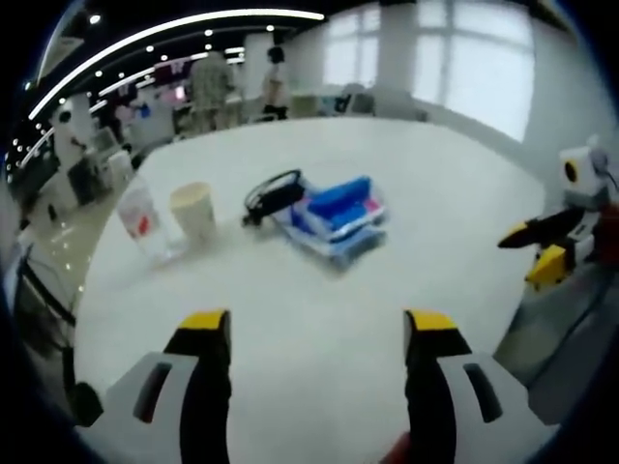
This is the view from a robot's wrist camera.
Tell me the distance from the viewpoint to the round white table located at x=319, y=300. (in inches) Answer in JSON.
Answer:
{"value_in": 9.1}
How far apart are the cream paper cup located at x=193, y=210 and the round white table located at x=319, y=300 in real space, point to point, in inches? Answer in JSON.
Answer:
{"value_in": 8.0}
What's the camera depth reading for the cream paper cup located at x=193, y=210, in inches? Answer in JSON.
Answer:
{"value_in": 9.7}
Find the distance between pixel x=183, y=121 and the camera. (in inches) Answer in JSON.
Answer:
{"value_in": 105.1}
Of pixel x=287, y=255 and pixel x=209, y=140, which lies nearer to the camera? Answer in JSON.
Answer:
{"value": "pixel x=287, y=255"}
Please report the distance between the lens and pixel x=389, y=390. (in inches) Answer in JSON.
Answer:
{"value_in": 5.8}
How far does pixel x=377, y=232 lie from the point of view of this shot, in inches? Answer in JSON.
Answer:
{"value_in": 11.9}
